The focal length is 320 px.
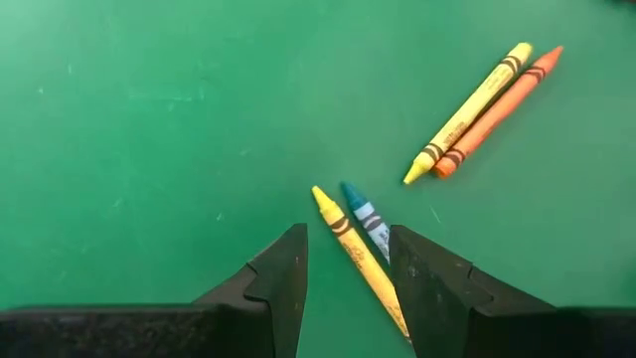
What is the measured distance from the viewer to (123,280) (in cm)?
13.7

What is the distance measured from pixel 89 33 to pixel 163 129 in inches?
2.11

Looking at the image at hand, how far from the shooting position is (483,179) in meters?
0.157

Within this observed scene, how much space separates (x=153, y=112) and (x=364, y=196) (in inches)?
4.01

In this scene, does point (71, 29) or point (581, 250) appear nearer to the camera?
point (71, 29)

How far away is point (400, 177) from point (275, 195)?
2.33 inches

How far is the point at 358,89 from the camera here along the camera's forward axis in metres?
0.153

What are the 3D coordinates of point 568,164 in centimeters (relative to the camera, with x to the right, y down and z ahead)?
(12.7, -0.9, 16.3)

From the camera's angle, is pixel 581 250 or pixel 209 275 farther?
pixel 581 250

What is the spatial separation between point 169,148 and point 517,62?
168 millimetres

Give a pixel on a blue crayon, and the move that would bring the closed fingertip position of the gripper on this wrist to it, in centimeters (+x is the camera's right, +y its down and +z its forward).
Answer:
(365, 215), offset (1.0, -0.4, 3.6)

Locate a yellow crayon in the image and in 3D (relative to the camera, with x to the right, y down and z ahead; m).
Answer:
[360, 261], at (0.017, 0.035, 0.143)

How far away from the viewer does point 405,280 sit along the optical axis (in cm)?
9.0

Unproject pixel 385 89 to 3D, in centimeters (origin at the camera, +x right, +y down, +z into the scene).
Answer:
(3.1, -4.5, 15.4)

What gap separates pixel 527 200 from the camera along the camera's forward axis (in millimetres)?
159

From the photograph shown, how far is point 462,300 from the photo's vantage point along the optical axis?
0.062 m

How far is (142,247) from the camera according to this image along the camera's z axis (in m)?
0.139

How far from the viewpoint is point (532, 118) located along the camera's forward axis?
16.2cm
